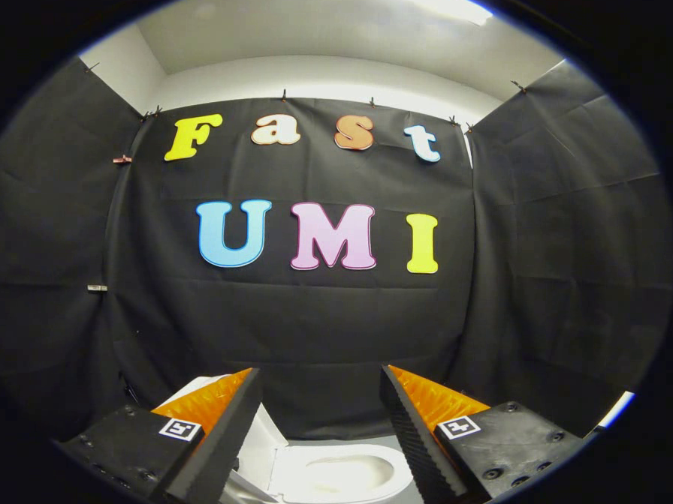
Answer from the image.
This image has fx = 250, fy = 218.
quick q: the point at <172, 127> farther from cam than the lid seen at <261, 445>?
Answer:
yes
